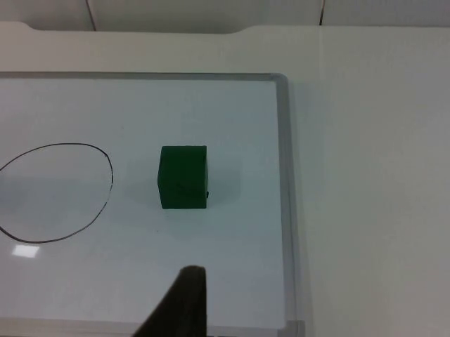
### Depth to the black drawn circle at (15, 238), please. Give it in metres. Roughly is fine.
approx. 0.46 metres

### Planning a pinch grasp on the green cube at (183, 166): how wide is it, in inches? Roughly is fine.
approx. 2 inches

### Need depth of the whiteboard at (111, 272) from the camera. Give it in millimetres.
approx. 426 millimetres

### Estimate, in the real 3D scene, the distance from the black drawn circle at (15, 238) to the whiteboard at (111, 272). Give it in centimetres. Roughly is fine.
approx. 12 centimetres

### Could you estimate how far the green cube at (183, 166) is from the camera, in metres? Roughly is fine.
approx. 0.45 metres

